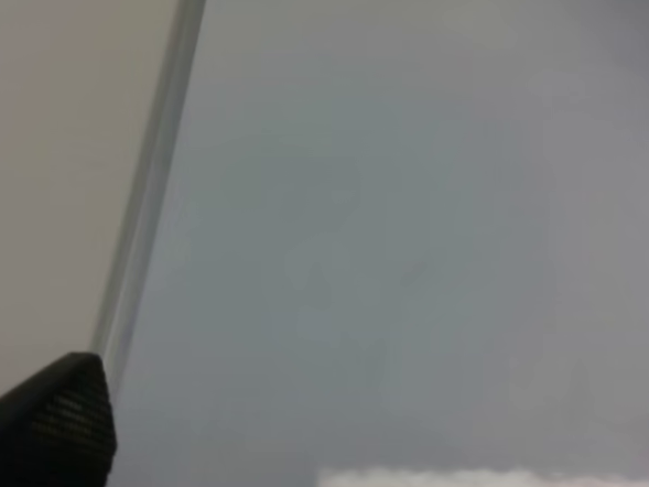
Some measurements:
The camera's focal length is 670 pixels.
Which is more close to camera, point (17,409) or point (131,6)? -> point (17,409)
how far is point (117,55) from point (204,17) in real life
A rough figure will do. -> approx. 0.07 m
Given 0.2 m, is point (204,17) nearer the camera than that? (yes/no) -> no
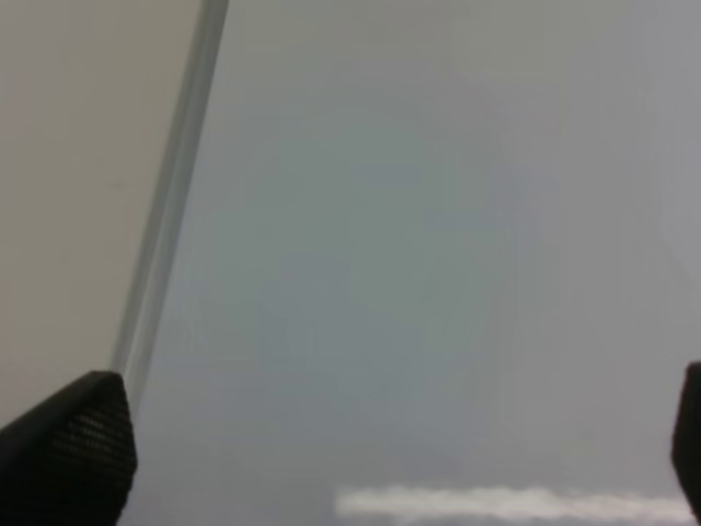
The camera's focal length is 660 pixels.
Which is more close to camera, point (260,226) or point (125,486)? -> point (125,486)
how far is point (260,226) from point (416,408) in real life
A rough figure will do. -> approx. 0.15 m
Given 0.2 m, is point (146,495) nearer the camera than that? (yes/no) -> no
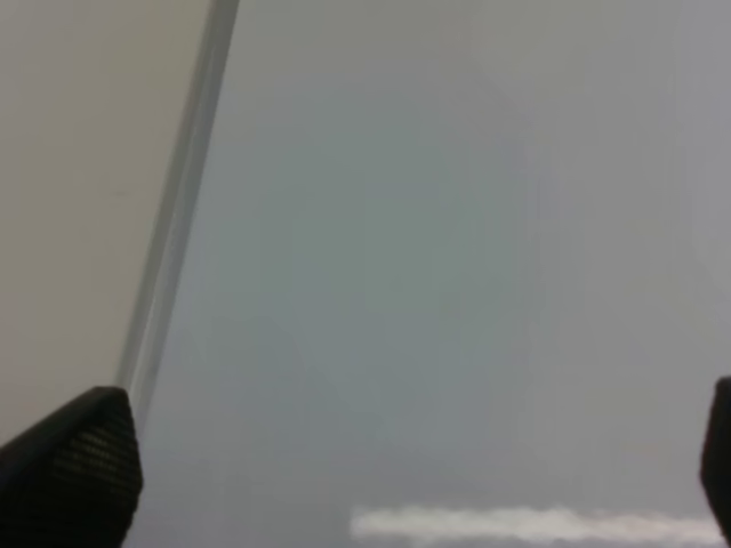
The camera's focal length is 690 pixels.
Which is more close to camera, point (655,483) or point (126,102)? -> point (655,483)
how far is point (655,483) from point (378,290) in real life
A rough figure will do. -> approx. 0.18 m
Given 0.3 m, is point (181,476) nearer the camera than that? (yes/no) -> no
